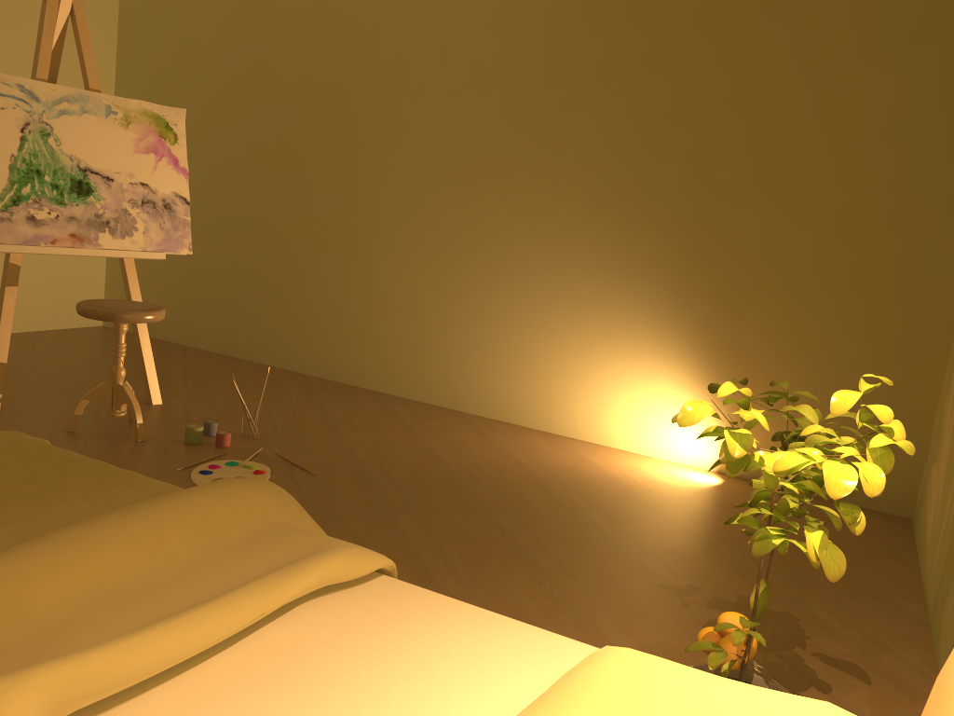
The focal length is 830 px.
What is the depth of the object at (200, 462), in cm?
333.5
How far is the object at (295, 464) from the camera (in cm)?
343.9
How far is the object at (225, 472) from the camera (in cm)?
321.2
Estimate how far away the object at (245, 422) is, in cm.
372.0
